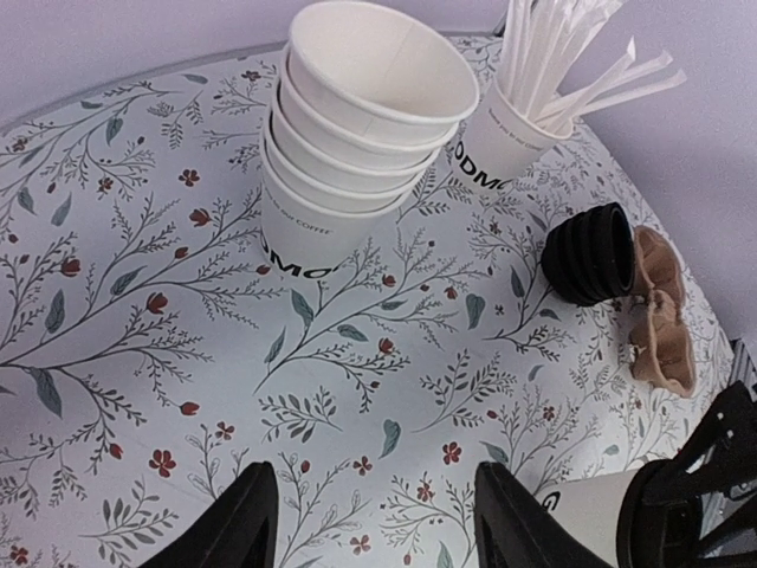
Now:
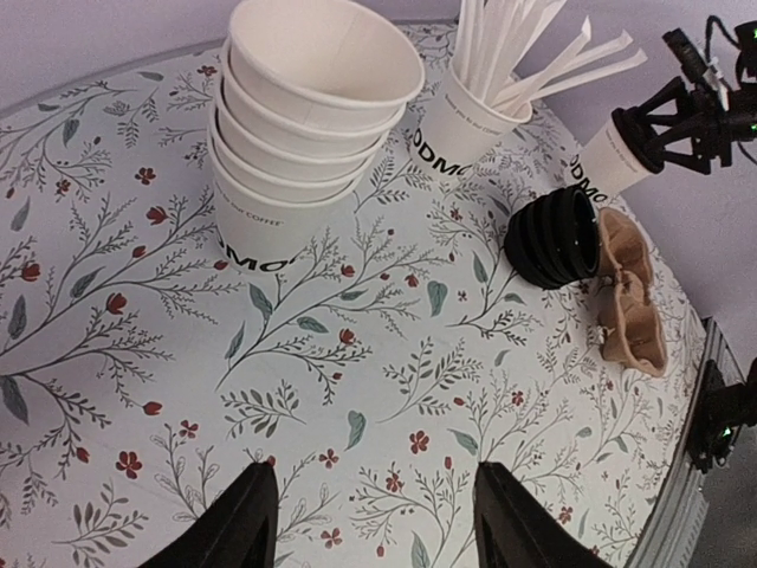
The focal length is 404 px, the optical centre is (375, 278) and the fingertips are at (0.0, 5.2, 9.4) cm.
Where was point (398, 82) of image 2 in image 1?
[454, 98]
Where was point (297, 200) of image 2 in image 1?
[347, 210]
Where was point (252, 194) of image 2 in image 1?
[304, 202]
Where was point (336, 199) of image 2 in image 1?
[386, 211]
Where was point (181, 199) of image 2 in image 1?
[225, 202]
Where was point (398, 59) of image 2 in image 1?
[452, 75]
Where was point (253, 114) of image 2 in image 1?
[311, 122]
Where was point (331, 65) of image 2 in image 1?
[386, 77]
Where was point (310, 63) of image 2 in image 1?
[366, 74]
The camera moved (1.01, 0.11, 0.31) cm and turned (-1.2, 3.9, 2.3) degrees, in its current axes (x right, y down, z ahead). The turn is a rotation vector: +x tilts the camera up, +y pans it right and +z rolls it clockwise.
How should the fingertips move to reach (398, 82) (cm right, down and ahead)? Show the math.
In image 1: (454, 98)
Lens distortion: too large to triangulate
Depth by eye ≈ 17.3 cm
Right of the camera ≈ 1.1 cm
Down from the camera ≈ -9.1 cm
Offset = (right, down, depth) - fingertips = (1.1, -9.1, 17.3) - (0.0, 5.2, 9.4) = (1.1, -14.3, 7.9) cm
Between the fingers? no
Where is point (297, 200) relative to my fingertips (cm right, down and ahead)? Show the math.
In image 1: (347, 210)
Lens distortion: too large to triangulate
Depth by eye ≈ 18.6 cm
Right of the camera ≈ -3.7 cm
Down from the camera ≈ -3.7 cm
Offset = (right, down, depth) - fingertips = (-3.7, -3.7, 18.6) - (0.0, 5.2, 9.4) = (-3.7, -8.9, 9.2) cm
Between the fingers? no
